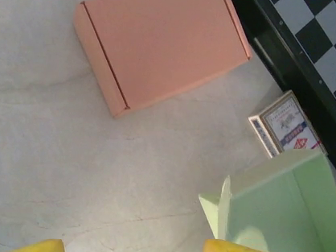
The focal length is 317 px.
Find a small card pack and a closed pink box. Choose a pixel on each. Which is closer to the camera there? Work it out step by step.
Small card pack: pixel (285, 131), depth ≈ 35.3 cm
Closed pink box: pixel (160, 35), depth ≈ 29.2 cm
Comparison: 29.2 < 35.3
Answer: closed pink box
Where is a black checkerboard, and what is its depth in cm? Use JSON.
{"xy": [329, 47], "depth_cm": 35.6}
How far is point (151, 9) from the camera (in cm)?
29.1
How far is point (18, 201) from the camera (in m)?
0.28
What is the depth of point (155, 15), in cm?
29.2
